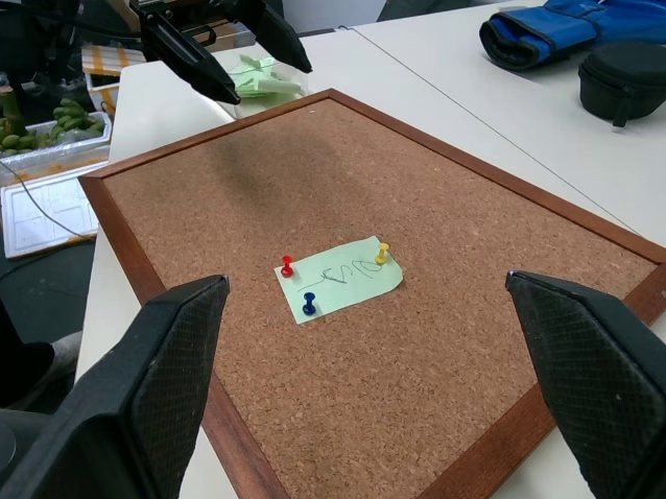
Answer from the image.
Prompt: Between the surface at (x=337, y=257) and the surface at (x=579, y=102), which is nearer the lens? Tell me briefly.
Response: That's the surface at (x=337, y=257).

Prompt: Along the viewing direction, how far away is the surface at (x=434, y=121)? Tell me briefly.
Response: I'd estimate 44.3 centimetres.

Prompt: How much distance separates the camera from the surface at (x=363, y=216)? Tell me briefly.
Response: It's 31.1 centimetres away.

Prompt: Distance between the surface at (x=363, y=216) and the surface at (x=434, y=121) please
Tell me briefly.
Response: Around 19.5 centimetres, point to point.

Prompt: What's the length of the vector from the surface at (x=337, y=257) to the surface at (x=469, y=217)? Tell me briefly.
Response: Looks like 10.5 centimetres.

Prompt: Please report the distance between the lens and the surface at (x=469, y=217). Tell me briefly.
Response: About 30.5 centimetres from the camera.

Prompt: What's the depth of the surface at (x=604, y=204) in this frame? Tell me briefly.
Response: Estimated at 32.3 centimetres.

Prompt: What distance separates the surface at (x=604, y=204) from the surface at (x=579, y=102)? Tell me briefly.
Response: Around 19.1 centimetres.

